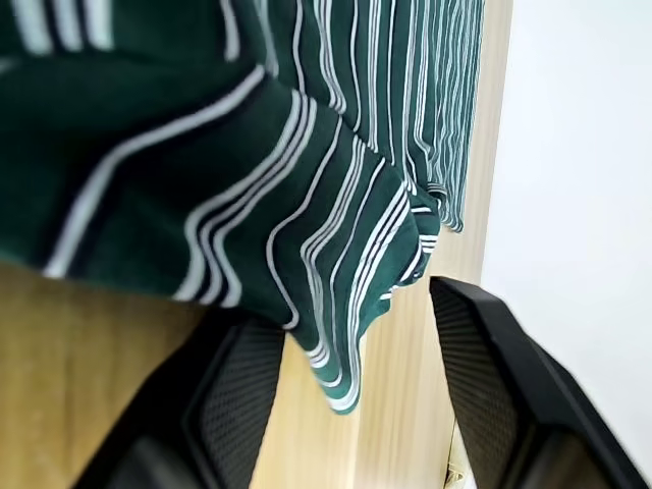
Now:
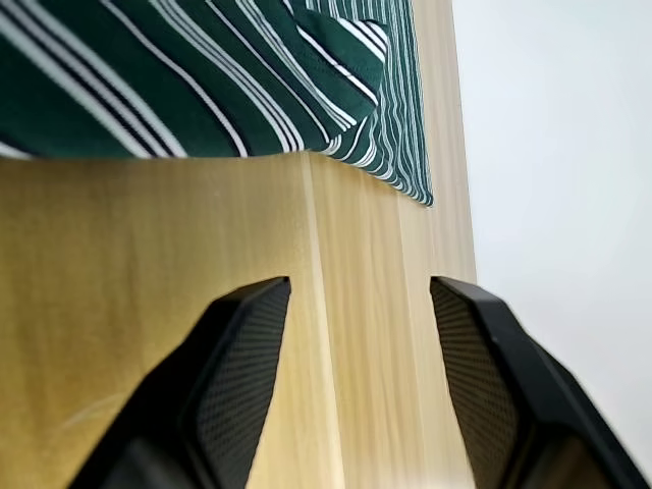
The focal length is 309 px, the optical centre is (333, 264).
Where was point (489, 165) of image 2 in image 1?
[528, 206]
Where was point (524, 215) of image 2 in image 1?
[551, 263]
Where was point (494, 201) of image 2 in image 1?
[525, 242]
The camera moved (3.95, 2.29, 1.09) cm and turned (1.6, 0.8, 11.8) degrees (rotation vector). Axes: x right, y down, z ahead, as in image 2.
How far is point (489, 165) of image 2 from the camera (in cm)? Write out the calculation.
Same point in image 1: (528, 206)
Lens distortion: small
With the camera's turn undone = (528, 206) rotated by (-1.6, -0.8, -11.8) degrees = (506, 178)
Parallax in x = 506 − 489 = 17 px
Pixels from centre = 506 − 333 = 173 px
Depth = (focal length × move right − pixels from centre × move ahead) / parallax = (309 × 3.95 − 173 × 1.09) / 17 = (1220.55 − 188.57) / 17 = 1031.98 / 17 = 60.7 cm
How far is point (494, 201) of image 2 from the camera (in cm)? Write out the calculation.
Same point in image 1: (525, 242)
Lens distortion: small
With the camera's turn undone = (525, 242) rotated by (-1.6, -0.8, -11.8) degrees = (511, 213)
Parallax in x = 511 − 494 = 17 px
Pixels from centre = 511 − 333 = 178 px
Depth = (focal length × move right − pixels from centre × move ahead) / parallax = (309 × 3.95 − 178 × 1.09) / 17 = (1220.55 − 194.02) / 17 = 1026.53 / 17 = 60.4 cm
